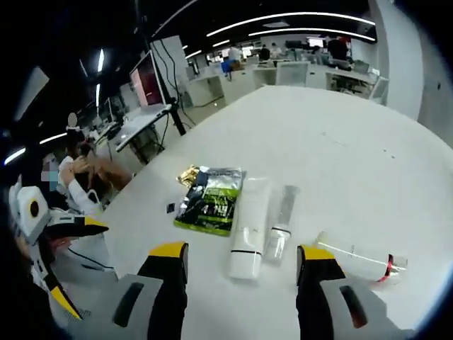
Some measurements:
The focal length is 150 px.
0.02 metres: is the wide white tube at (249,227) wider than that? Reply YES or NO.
YES

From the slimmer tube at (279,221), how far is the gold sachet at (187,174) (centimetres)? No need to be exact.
26 centimetres

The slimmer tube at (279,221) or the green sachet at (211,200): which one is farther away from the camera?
the green sachet

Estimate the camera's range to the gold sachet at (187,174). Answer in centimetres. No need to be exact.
37 centimetres

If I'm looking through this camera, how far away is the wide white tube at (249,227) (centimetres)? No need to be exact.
21 centimetres

